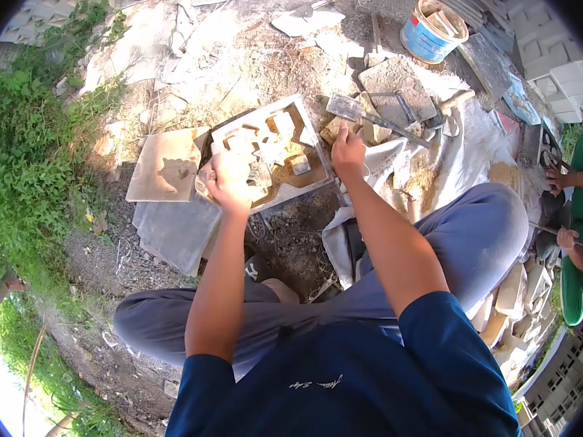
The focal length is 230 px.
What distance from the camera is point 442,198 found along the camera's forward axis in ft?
1.903

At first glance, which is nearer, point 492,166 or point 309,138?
point 309,138

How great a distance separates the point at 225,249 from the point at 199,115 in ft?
1.714

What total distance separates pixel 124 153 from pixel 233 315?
0.752 meters

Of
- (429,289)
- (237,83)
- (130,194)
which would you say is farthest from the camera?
(237,83)

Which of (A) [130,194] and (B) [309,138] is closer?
(B) [309,138]

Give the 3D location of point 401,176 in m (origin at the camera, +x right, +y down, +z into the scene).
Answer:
(0.318, -0.123, 0.589)

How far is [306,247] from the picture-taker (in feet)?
2.194

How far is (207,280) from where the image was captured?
0.329 meters

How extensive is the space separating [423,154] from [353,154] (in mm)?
327

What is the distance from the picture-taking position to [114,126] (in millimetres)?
632

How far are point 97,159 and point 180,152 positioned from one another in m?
0.477

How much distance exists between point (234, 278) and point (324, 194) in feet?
1.263

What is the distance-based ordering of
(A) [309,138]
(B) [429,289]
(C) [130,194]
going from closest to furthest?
(B) [429,289], (A) [309,138], (C) [130,194]

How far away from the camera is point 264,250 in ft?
2.235

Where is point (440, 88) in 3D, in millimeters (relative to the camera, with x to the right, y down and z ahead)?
(496, -436, 528)

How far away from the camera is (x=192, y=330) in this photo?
0.974 ft

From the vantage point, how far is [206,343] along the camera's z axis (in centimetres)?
28.6

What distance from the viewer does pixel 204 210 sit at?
607 millimetres

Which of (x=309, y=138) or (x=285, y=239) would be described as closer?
(x=309, y=138)

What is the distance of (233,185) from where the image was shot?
1.036ft

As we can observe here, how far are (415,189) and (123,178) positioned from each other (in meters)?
1.033

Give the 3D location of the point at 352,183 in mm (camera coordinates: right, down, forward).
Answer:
(116, -66, 415)
